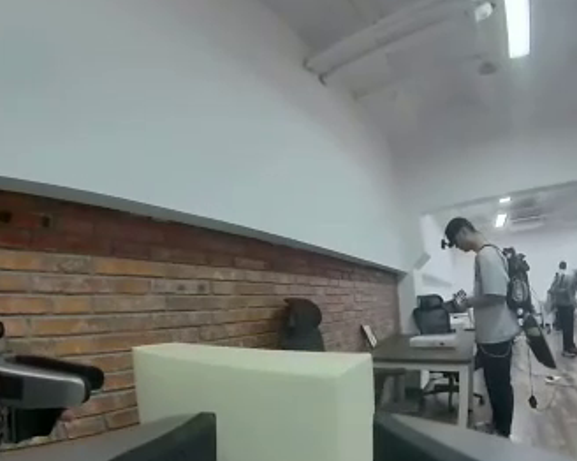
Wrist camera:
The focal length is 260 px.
How far away from the viewer does the point at (250,44) sit, in centimeters? Round it. Use a full sentence.
Answer:
The point at (250,44) is at a depth of 138 cm.
Camera-to-point at (160,192) range, in centimeters? Round it. Use a full sentence.
Answer:
The point at (160,192) has a depth from the camera of 79 cm.
Check if the point at (231,208) is closer to camera than the point at (512,321).
Answer:
yes
From the camera, how far is the point at (382,343), in centimeters? Round it. Use a full sentence.
Answer:
The range from the camera to the point at (382,343) is 197 cm.
Could you estimate how far the point at (372,78) is from the camera, in centimeters? Round it. Use a full sentence.
Answer:
The point at (372,78) is at a depth of 231 cm.
Distance of the point at (488,340) from the lens, in centimeters? Round it. Use a full sentence.
Answer:
The depth of the point at (488,340) is 140 cm.
